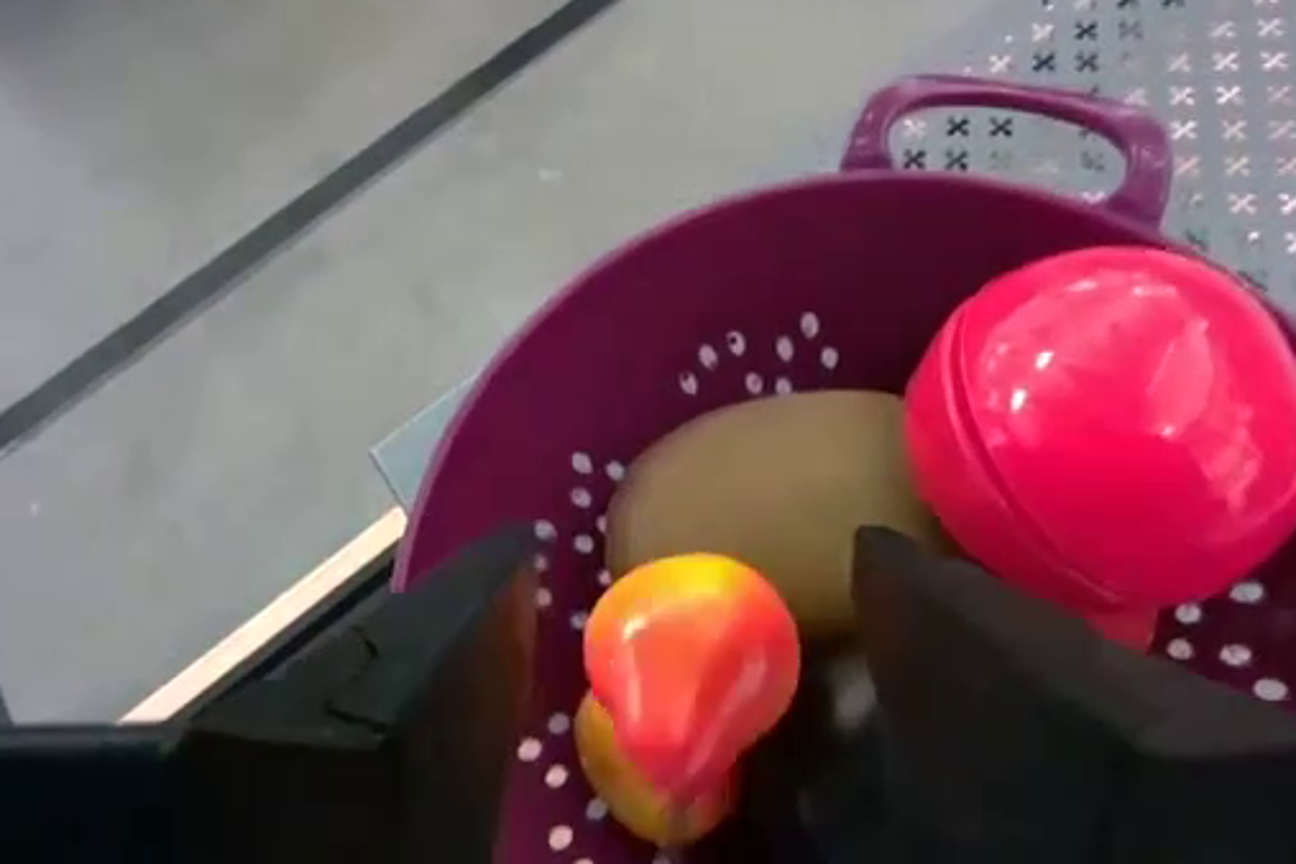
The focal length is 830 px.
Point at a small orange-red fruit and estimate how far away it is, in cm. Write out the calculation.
Location: (688, 668)
Opposite edges: (617, 732), (765, 584)
Size in the image = √((765 - 617)² + (732 - 584)²) = 209 px
True size ≈ 3.0 cm
Distance from the camera = focal length · true size / size in the image = 830 · 3.0 / 209 = 11.9 cm
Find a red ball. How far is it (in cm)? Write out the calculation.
Location: (1113, 430)
Opposite edges: (1000, 276), (1227, 586)
Size in the image = √((1227 - 1000)² + (586 - 276)²) = 384 px
True size ≈ 5.3 cm
Distance from the camera = focal length · true size / size in the image = 830 · 5.3 / 384 = 11.5 cm
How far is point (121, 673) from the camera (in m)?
1.31
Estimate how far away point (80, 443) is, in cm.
151.2
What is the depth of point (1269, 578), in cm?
12.9
